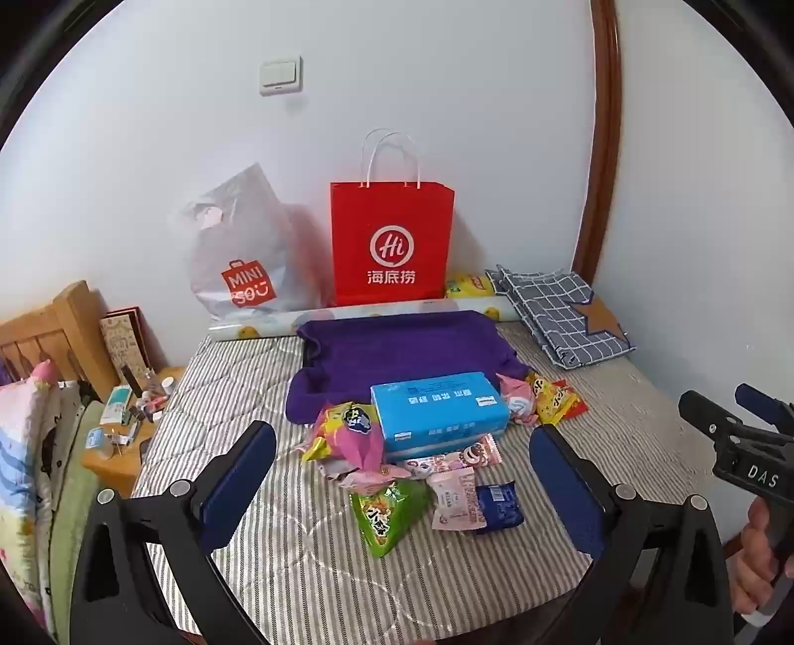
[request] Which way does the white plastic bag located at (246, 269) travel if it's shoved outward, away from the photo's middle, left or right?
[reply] left
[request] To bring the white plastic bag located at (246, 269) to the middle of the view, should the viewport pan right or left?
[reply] left
